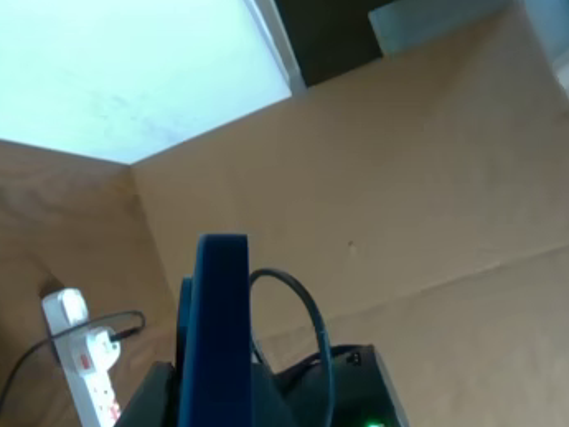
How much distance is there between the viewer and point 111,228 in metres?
0.889

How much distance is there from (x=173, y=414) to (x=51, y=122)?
67.5cm

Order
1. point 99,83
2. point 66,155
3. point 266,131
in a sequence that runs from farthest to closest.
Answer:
point 266,131, point 66,155, point 99,83

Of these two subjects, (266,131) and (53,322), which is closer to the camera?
(53,322)

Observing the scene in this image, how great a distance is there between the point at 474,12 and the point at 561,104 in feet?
0.725

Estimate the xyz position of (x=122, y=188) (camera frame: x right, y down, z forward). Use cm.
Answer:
(-31.1, -4.7, 99.8)

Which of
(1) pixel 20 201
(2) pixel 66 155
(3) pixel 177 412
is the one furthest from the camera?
(2) pixel 66 155

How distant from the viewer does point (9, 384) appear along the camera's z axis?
1.700 ft

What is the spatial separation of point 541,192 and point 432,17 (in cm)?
36.0

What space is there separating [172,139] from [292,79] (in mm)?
252

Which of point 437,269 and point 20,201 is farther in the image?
point 437,269

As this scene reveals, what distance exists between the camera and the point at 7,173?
637 mm

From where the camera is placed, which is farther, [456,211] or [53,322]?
[456,211]

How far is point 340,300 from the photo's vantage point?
39.42 inches

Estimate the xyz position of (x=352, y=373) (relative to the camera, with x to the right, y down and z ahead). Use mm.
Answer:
(37, 90, 310)

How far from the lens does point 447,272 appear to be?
0.970 m

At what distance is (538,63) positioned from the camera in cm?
93.8

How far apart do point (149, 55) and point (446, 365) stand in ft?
2.371

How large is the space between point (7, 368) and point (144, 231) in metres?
0.518

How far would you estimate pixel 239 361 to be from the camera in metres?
0.075

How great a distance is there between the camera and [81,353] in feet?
1.959

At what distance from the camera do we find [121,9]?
1.505 ft

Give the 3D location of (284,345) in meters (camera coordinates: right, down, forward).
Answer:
(-0.003, 0.243, 1.005)
